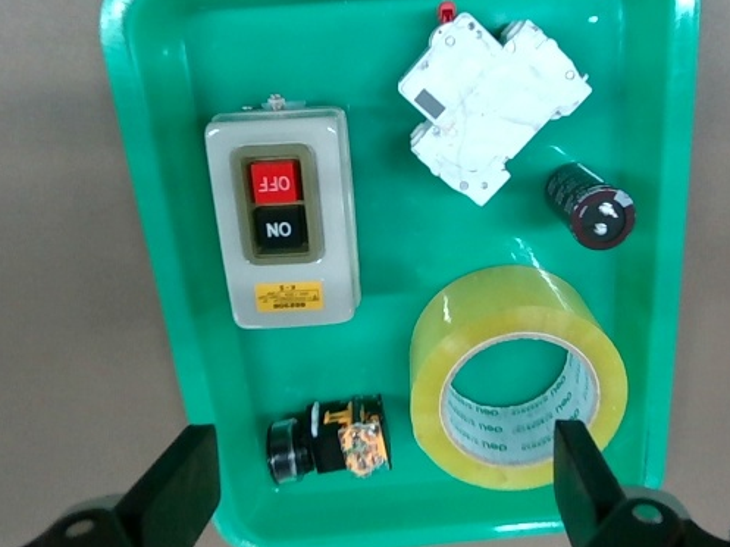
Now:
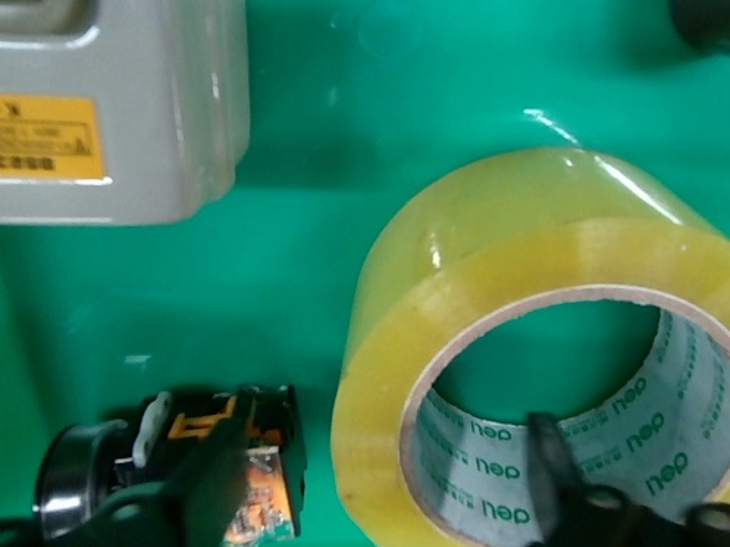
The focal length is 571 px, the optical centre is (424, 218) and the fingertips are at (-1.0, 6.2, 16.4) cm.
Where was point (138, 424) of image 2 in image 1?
[309, 417]
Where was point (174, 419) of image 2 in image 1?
[324, 414]
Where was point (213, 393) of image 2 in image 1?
[340, 400]
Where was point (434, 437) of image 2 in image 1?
[456, 412]
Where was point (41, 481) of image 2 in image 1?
[269, 447]
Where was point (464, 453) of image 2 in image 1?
[473, 421]
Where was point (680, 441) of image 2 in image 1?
[577, 403]
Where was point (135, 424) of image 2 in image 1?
[306, 418]
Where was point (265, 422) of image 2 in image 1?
[370, 412]
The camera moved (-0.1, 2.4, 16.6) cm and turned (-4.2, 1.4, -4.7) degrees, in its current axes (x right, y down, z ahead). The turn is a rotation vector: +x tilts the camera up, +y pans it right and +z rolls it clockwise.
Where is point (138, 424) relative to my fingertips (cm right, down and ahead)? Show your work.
Match in image 1: (309, 417)
Lens distortion: small
Corrected for the turn = (309, 417) rotated by (4.2, -1.4, 4.7) degrees = (283, 362)
Parallax in x = 283 - 138 = 145 px
Pixels from centre = 283 - 424 = -141 px
Depth = (focal length * move right - pixels from centre * move ahead) / parallax = (571 * (-0.1) - (-141) * 16.6) / 145 = (-57.1 - (-2340.6)) / 145 = 2283.5 / 145 = 15.7 cm
Right of the camera = (x - centre x) * depth / focal length = (138 - 424) * 15.7 / 571 = -7.9 cm
Down from the camera = (y - centre y) * depth / focal length = (424 - 218) * 15.7 / 571 = 5.7 cm
Offset = (right, down, depth) - fingertips = (-7.9, 5.7, 15.7) - (-1.0, 6.2, 16.4) = (-6.9, -0.5, -0.7) cm
If I closed now, would that point be between the fingertips? no
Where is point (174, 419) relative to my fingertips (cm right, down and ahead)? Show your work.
Match in image 1: (324, 414)
Lens distortion: small
Corrected for the turn = (324, 414) rotated by (4.2, -1.4, 4.7) degrees = (298, 360)
Parallax in x = 298 - 174 = 124 px
Pixels from centre = 298 - 424 = -126 px
Depth = (focal length * move right - pixels from centre * move ahead) / parallax = (571 * (-0.1) - (-126) * 16.6) / 124 = (-57.1 - (-2091.6)) / 124 = 2034.5 / 124 = 16.4 cm
Right of the camera = (x - centre x) * depth / focal length = (174 - 424) * 16.4 / 571 = -7.2 cm
Down from the camera = (y - centre y) * depth / focal length = (419 - 218) * 16.4 / 571 = 5.8 cm
Offset = (right, down, depth) - fingertips = (-7.2, 5.8, 16.4) - (-1.0, 6.2, 16.4) = (-6.2, -0.4, 0.0) cm
If I closed now, would that point be between the fingertips? no
